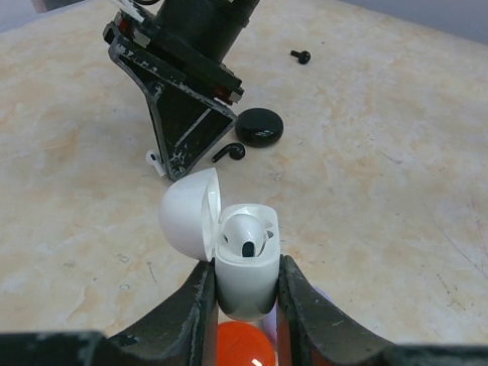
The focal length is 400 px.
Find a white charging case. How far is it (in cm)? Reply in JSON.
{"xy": [194, 220], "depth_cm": 11.3}
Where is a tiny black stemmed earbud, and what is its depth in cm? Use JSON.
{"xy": [236, 149], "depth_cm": 37.1}
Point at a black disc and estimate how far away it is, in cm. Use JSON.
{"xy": [258, 126], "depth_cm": 38.4}
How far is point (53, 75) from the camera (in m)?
0.46
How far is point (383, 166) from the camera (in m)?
0.39
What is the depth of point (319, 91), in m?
0.47
